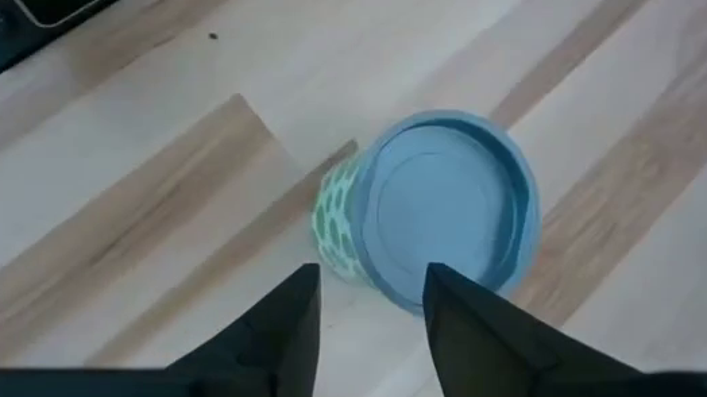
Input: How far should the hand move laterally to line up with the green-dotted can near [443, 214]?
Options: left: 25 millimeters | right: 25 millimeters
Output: right: 25 millimeters
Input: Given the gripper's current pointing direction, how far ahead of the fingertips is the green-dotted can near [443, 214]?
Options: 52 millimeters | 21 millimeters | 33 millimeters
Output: 33 millimeters
